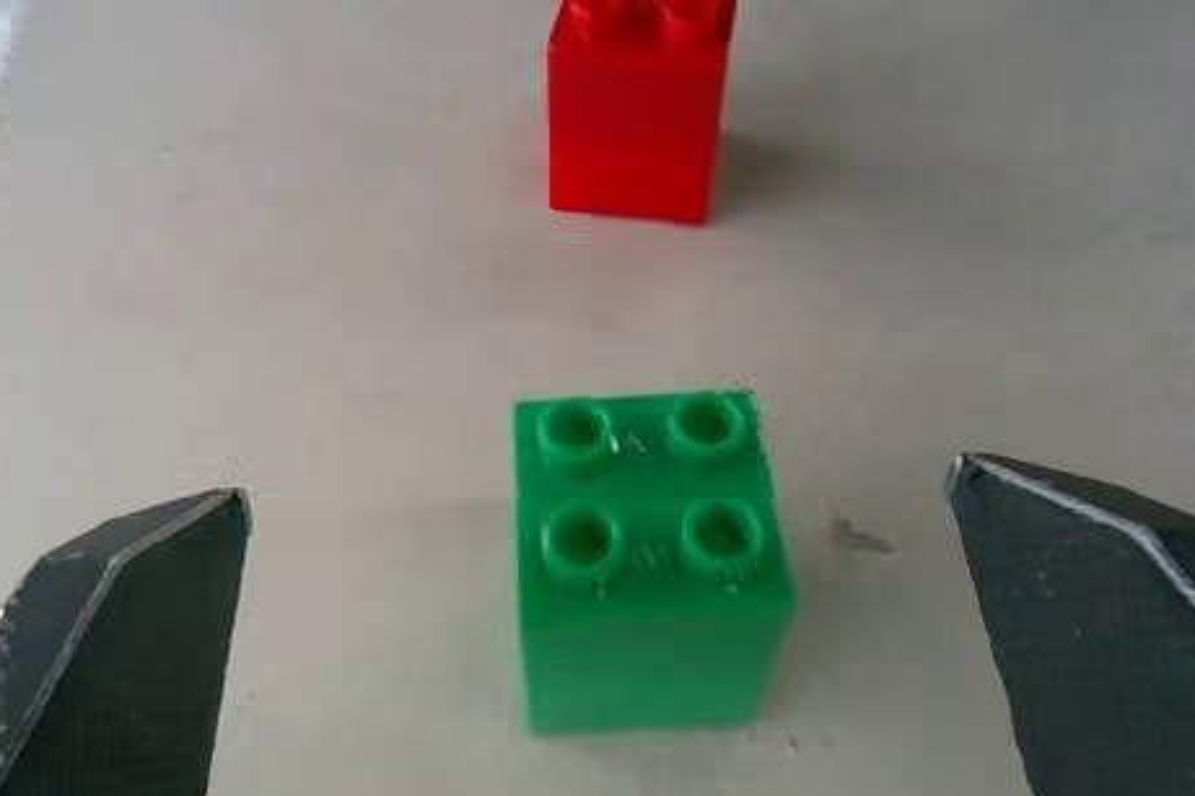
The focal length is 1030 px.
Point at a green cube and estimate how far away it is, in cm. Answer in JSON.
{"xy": [651, 558], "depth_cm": 11.5}
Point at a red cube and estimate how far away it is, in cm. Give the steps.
Location: (644, 86)
Edges: (547, 67), (725, 90)
Apparent size = sqrt((725 - 547)**2 + (90 - 67)**2) = 179 px
Real size ~ 3.0 cm
Depth = focal length * real size / apparent size = 1030 * 3.0 / 179 = 17.3 cm
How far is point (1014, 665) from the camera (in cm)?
9.3
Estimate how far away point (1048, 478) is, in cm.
9.1
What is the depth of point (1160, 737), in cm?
7.1
